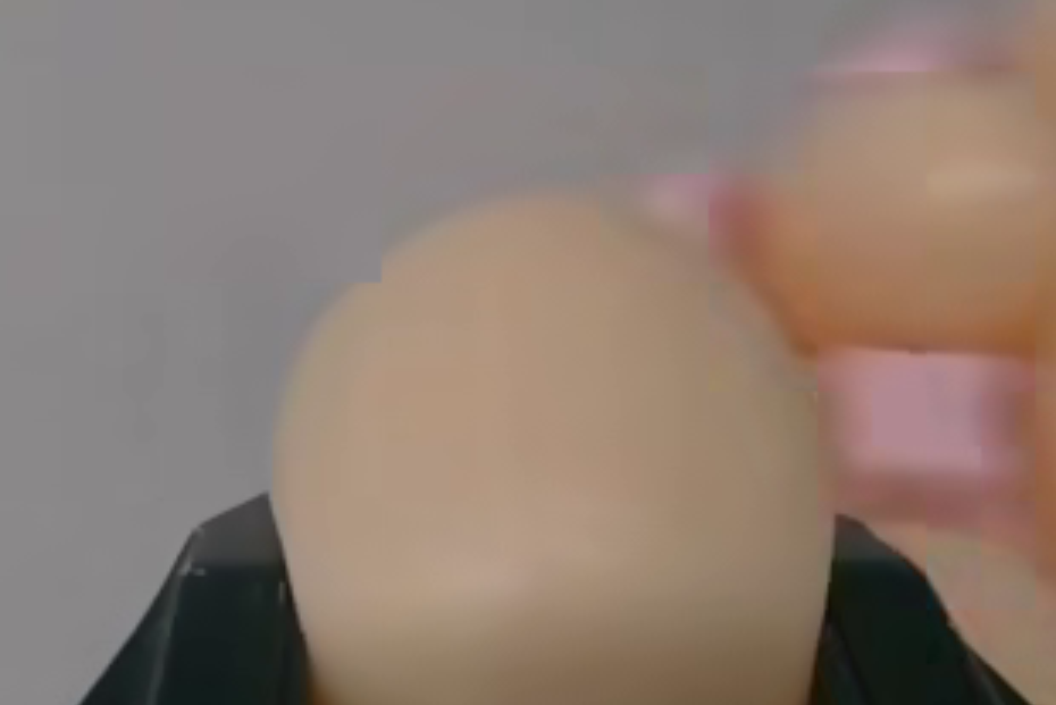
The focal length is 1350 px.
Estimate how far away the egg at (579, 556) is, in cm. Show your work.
Actual size: about 3.0 cm
Endpoints: (294, 597), (833, 521)
Size in pixels = sqrt((833 - 294)^2 + (597 - 521)^2) = 544 px
Depth = focal length * actual size / size in pixels = 1350 * 3.0 / 544 = 7.4 cm
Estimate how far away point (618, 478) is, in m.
0.07
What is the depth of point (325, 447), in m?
0.08
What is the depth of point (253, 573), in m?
0.08
